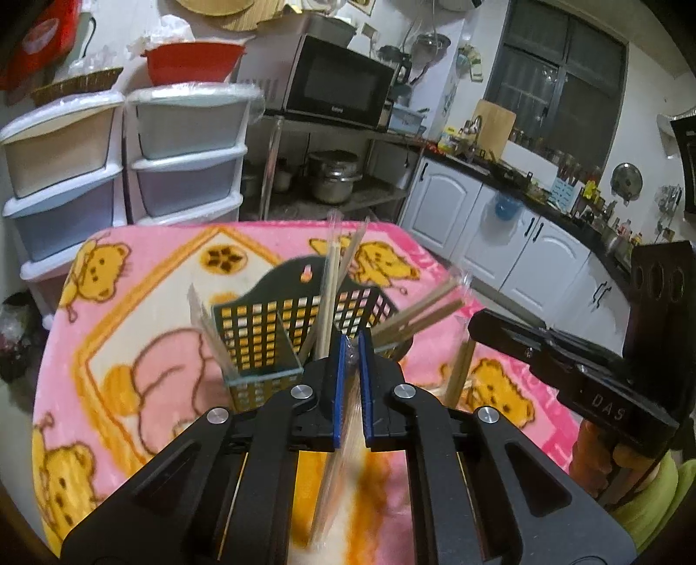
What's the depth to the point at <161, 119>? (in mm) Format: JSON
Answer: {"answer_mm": 412}
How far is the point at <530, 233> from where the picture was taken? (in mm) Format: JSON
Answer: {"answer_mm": 1329}
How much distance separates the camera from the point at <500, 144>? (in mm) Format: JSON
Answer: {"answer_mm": 1611}
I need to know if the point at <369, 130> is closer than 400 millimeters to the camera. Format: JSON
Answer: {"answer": false}
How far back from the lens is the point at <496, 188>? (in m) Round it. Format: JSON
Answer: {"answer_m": 1.36}
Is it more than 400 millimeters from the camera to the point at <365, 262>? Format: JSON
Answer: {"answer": true}
